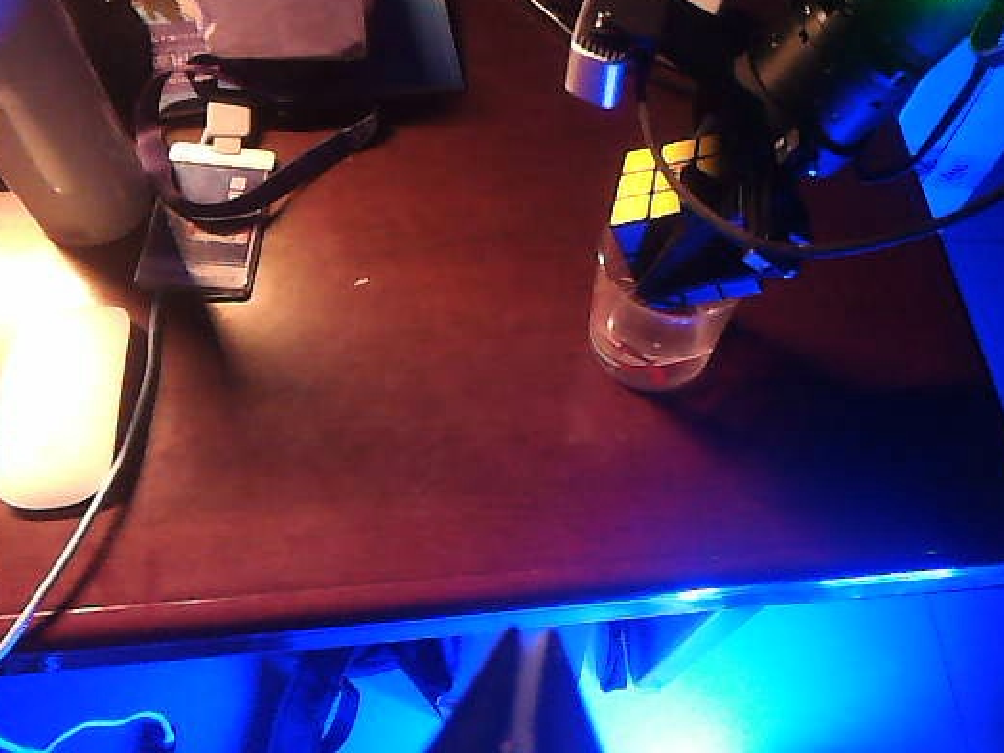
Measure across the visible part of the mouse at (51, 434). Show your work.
Physical size ≈ 10.8 cm
Edge pixels: (42, 507), (68, 310)
Size in pixels = sqrt((68 - 42)^2 + (507 - 310)^2) = 199 px
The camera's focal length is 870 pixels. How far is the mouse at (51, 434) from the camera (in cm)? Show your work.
Depth = focal length * physical size / size in pixels = 870 * 10.8 / 199 = 47.2 cm
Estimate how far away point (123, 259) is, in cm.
50.7
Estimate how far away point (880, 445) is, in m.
0.502
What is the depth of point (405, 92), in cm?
59.1
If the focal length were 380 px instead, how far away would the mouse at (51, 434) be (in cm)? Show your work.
Depth = focal length * physical size / size in pixels = 380 * 10.8 / 199 = 20.6 cm
